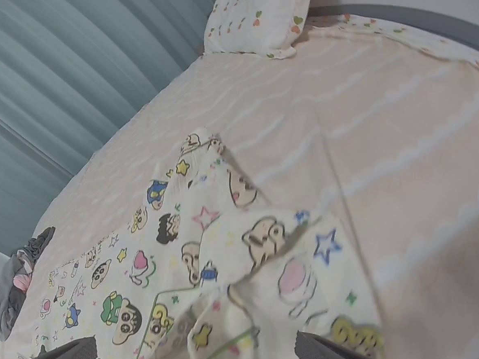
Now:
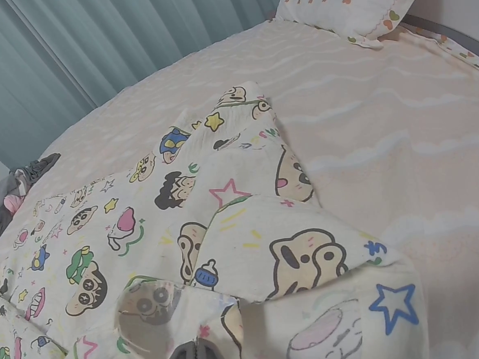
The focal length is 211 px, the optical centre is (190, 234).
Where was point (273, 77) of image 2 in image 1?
[217, 114]
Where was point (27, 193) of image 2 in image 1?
[34, 269]
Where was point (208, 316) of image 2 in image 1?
[218, 296]
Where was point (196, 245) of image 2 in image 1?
[195, 257]
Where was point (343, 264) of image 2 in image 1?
[284, 232]
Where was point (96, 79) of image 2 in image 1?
[65, 151]
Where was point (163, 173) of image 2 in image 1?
[156, 218]
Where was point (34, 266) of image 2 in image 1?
[69, 324]
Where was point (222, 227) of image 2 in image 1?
[209, 239]
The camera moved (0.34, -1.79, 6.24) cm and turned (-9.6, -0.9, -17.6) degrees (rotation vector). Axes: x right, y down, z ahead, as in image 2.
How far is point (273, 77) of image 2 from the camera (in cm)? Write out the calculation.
In image 1: (217, 114)
Lens distortion: too large to triangulate
Estimated depth ~ 27.5 cm
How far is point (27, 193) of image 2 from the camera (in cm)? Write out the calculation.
In image 1: (34, 269)
Lens distortion: too large to triangulate
Estimated depth ~ 70.8 cm
